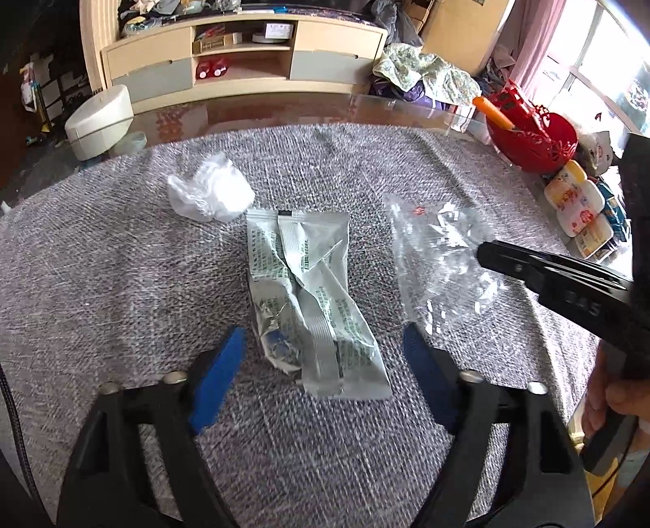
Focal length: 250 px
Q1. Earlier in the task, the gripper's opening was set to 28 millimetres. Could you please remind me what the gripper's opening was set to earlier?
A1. The gripper's opening was set to 28 millimetres.

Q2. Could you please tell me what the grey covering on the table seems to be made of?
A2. Woven fabric

Q3. What's the z-distance of the spot at pixel [328, 149] from the camera in centimeters? A rough figure will do.
A3. 23 cm.

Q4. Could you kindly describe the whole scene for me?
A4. A table covered with a grey cloth holds a few pieces of packaging and a crumpled white wad, with a black gripper reaching in from the bottom and a hand at the right. At the far right of the table are a red basket and some bottles. Behind the table there is a pale wooden cabinet, and a bright window with a pink curtain is at the upper right.

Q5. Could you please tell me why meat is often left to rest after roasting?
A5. Resting lets the juices settle back through the meat, so less is lost when it is cut.

Q6. How far does the crumpled silver-green wrapper located at [309, 301] lie from the point of view of this shot in centimeters? A rough figure will do.
A6. 13 cm.

Q7. Which of the white crumpled plastic wad located at [211, 191] and the spot at pixel [336, 60] is at the greater distance from the camera?
A7. The spot at pixel [336, 60].

Q8. What is the direct line distance between the spot at pixel [319, 208] and the white crumpled plastic wad located at [211, 191] in centimeters? A rough figure will do.
A8. 8 cm.

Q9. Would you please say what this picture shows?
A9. A two-fingered gripper with blue pads is held over a grey cloth on a table, with a silvery packet, a clear plastic bag and a crumpled white wad lying in front of it.

